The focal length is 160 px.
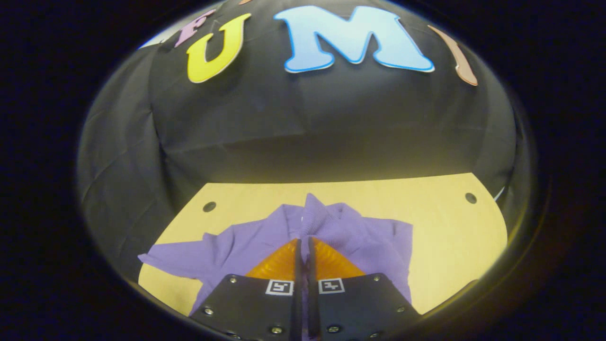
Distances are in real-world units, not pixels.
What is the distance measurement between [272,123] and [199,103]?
0.315 m

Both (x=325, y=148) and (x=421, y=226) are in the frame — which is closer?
(x=421, y=226)

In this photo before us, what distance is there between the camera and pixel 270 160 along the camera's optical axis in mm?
489

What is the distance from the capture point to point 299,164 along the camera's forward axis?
47.7 centimetres

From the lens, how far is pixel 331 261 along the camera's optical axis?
0.100m

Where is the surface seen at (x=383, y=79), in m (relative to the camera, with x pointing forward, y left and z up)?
(0.262, -0.194, 0.260)

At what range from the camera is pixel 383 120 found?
1.095ft

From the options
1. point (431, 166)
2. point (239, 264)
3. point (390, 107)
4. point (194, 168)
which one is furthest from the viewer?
point (194, 168)

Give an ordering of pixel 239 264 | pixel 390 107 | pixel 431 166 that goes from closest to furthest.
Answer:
pixel 239 264 < pixel 390 107 < pixel 431 166

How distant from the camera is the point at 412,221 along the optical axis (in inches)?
11.21

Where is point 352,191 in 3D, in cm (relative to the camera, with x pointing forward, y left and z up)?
(43.2, -14.3, -5.8)

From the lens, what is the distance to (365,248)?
0.238 metres

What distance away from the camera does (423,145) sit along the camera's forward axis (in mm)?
346

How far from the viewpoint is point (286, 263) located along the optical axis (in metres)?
0.097

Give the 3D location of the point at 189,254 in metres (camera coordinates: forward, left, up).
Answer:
(0.258, 0.298, -0.237)

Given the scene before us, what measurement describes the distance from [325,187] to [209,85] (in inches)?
22.01

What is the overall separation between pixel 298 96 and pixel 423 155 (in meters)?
0.423

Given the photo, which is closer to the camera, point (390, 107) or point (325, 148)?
point (390, 107)

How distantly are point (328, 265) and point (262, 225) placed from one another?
0.936ft

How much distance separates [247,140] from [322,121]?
0.800ft

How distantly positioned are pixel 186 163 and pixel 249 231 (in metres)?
0.524

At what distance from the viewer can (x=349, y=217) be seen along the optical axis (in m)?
0.314
